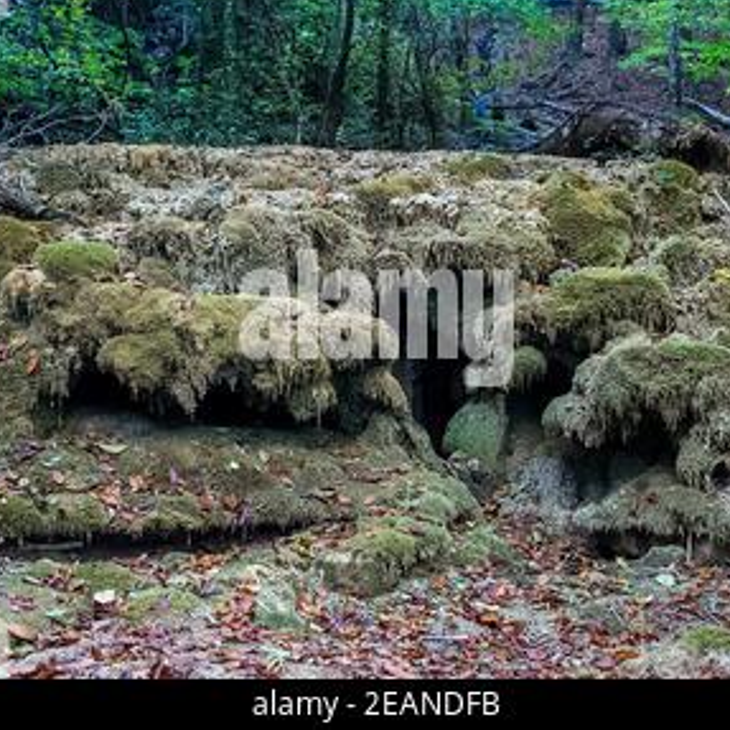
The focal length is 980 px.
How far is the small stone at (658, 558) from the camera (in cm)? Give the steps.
Opposite edges: (637, 561), (685, 558)
Real size ≈ 32.5 cm
Size in pixels = √((685 − 637)² + (561 − 558)²) = 48 px
Depth = focal length × real size ÷ size in pixels = 980 × 32.5 ÷ 48 = 663.5 cm
